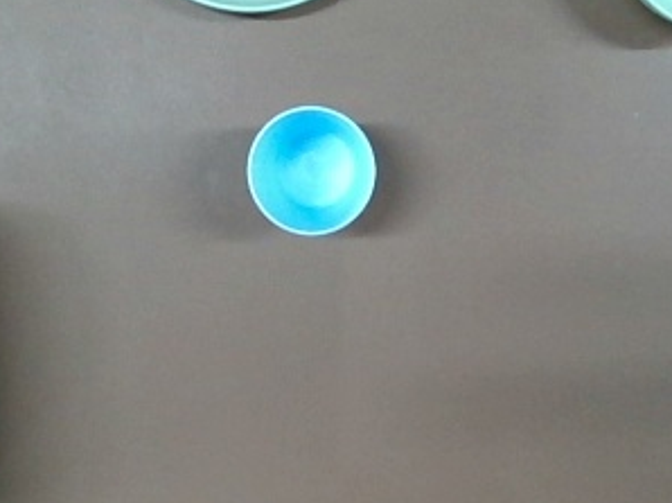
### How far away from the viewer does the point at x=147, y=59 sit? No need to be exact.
In this image, the depth of the point at x=147, y=59 is roughly 24 in.

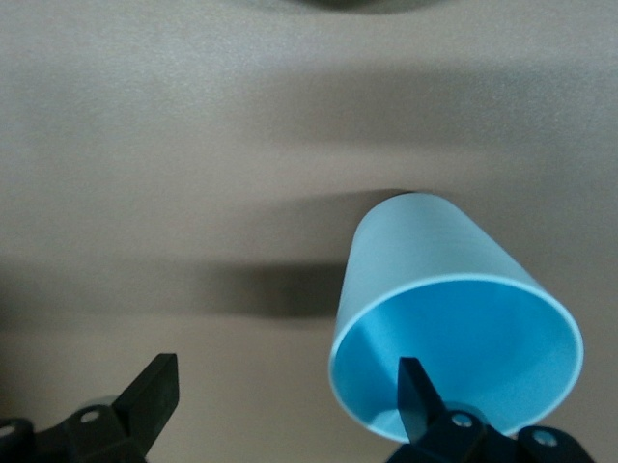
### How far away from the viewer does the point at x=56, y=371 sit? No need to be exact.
In this image, the depth of the point at x=56, y=371 is roughly 9 in.

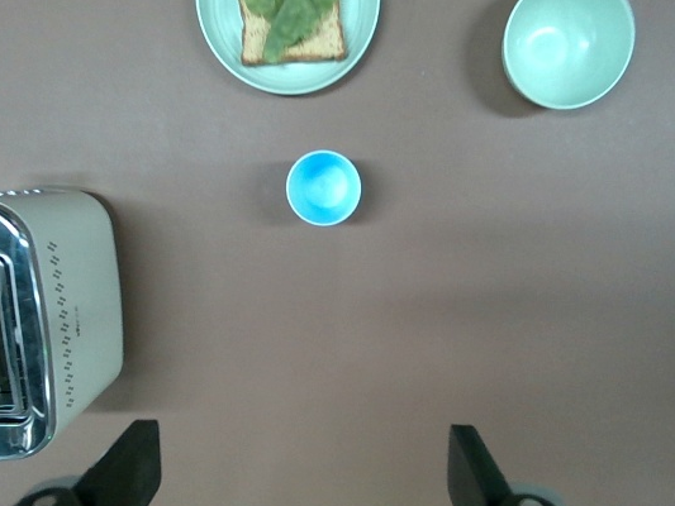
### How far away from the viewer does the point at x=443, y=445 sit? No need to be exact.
In this image, the depth of the point at x=443, y=445 is roughly 25 in.

